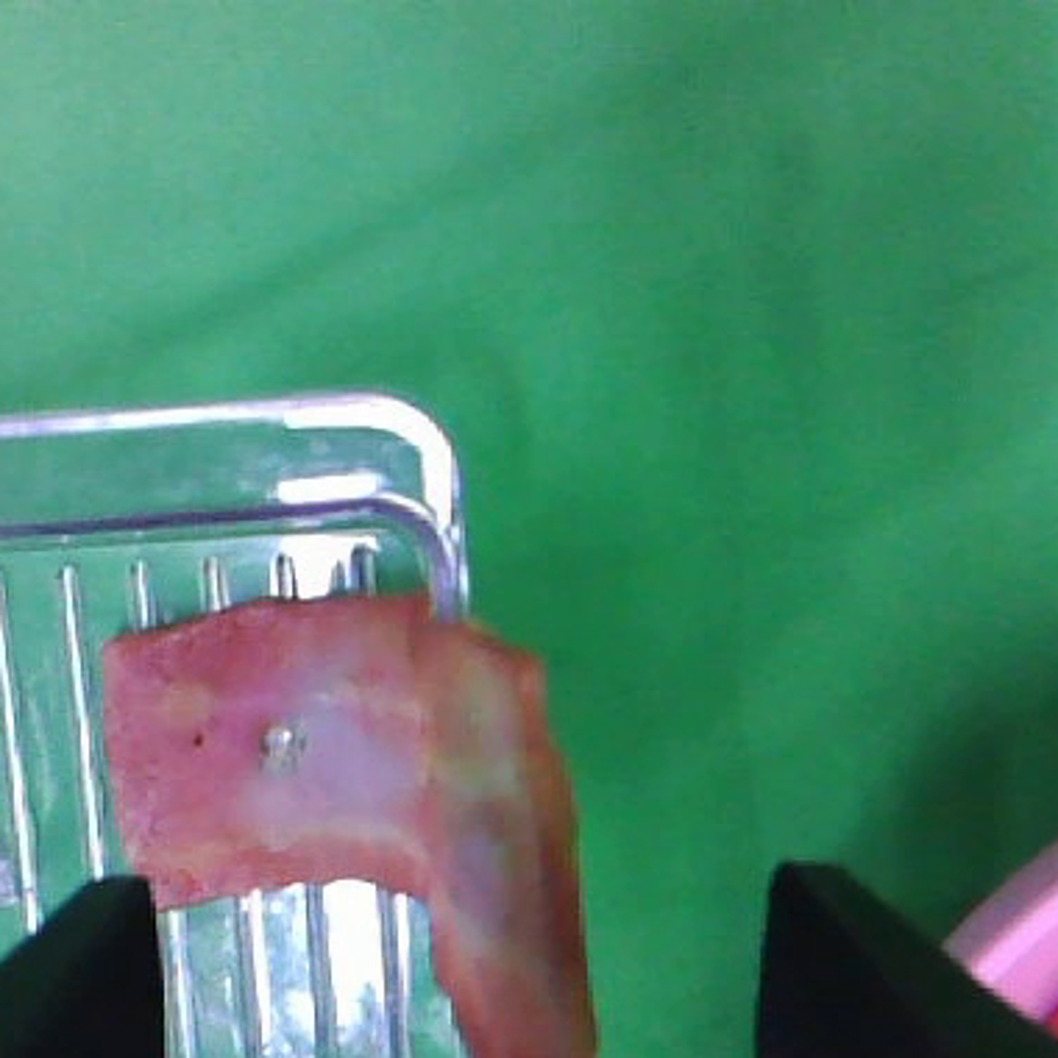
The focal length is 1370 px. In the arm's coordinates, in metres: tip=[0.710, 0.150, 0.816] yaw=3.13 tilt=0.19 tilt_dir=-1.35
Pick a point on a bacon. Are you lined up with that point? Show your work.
Bacon: pixel (349, 794)
Spot straight below the gripper: (454, 939)
Gap right in the image ~ -0.017 m
Gap up in the image ~ -0.010 m, ignoring height (the point only appears above the landing spot because of the viewpoint)
Image right, in the arm's axes = (cos(yaw), sin(yaw)) = (cos(3.13), sin(3.13)) = (-1.000, 0.012)
Image up, in the arm's axes = (-sin(yaw), cos(yaw)) = (-0.012, -1.000)
Move = gap right * image right + gap up * image up = -0.017 * (-1.000, 0.012) + (-0.010) * (-0.012, -1.000) = (0.017, 0.010) m
Target = tip + move = (0.710, 0.150) + (0.017, 0.010) = (0.727, 0.160) m
Length of the move = sqrt(0.017**2 + 0.010**2) = 0.01972 m
Lined up (within 0.02 m)? 0.01972 < 0.02, so yes
